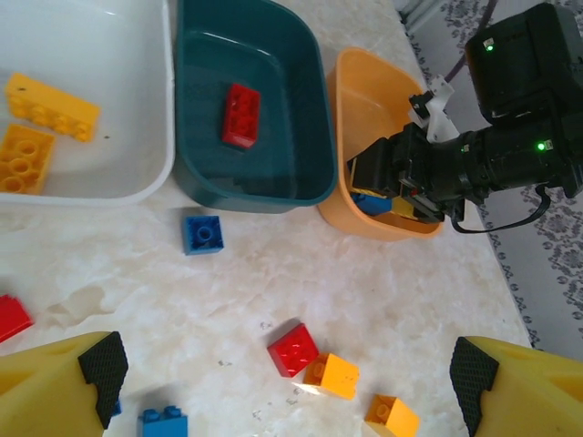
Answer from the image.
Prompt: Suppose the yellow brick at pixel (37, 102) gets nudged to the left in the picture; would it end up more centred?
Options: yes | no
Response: no

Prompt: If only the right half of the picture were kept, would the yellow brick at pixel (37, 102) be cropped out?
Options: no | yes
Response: yes

